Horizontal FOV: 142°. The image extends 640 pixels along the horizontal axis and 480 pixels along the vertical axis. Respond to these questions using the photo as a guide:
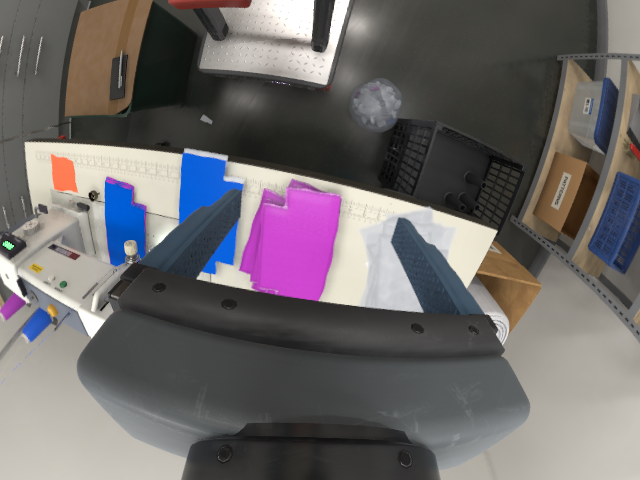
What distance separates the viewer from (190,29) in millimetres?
744

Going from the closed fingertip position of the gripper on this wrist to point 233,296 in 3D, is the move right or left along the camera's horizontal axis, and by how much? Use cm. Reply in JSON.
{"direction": "left", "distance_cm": 2.6}

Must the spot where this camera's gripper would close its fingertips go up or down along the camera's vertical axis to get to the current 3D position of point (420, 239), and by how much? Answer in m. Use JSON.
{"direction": "down", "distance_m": 0.019}

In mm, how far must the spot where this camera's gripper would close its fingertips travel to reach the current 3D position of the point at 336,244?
252

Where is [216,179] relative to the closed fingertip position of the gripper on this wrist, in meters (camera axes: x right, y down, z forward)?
(-0.170, -0.080, 0.185)

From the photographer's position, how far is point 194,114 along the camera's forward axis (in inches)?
39.75

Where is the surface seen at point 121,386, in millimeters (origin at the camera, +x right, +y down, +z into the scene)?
(-43, 32, 38)

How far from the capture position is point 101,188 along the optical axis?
40.0 centimetres

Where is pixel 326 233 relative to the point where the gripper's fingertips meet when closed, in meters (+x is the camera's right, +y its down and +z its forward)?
(0.012, 0.008, 0.221)

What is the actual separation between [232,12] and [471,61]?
1.07 meters

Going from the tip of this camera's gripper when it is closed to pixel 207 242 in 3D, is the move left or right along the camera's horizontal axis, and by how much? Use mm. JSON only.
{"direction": "left", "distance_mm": 64}

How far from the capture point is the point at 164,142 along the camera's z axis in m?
1.06

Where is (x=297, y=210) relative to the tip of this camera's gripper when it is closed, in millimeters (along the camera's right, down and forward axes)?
(-35, -28, 202)

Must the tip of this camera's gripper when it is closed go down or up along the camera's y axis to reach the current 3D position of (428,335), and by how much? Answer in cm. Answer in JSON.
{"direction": "down", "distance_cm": 4.9}

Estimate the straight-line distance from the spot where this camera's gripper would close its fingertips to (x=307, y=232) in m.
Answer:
0.22

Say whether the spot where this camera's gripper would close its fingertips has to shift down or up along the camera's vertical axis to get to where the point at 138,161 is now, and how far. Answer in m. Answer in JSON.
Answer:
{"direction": "up", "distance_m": 0.127}

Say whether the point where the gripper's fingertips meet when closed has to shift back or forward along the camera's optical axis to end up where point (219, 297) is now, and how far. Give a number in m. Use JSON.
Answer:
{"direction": "back", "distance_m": 0.135}

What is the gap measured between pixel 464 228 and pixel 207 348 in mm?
492

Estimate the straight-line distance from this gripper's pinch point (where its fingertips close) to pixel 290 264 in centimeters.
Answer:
26.2

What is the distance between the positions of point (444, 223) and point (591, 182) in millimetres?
1461
